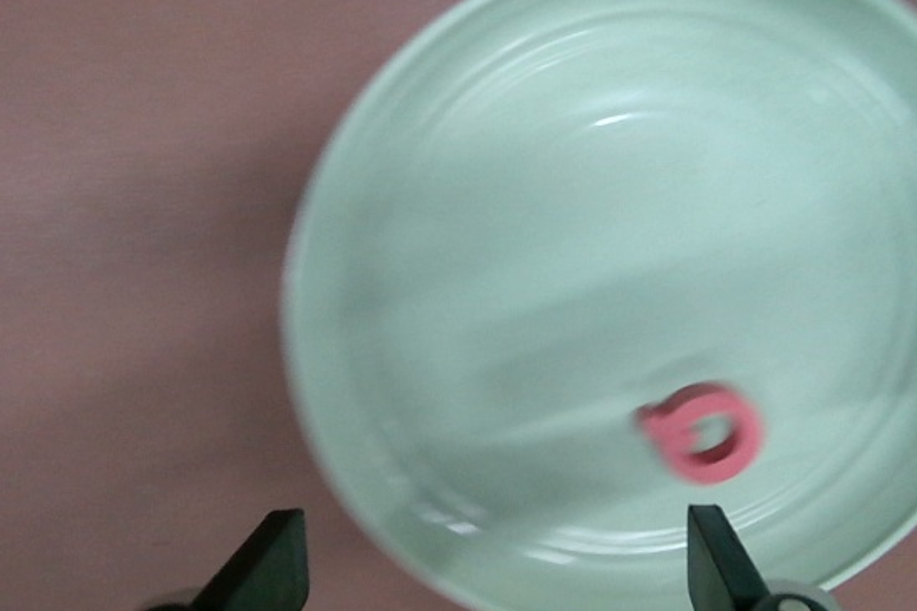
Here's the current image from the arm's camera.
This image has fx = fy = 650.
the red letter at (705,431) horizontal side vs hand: right
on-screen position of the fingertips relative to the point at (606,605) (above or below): above
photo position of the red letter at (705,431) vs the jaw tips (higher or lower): higher
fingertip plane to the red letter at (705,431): 41 millimetres
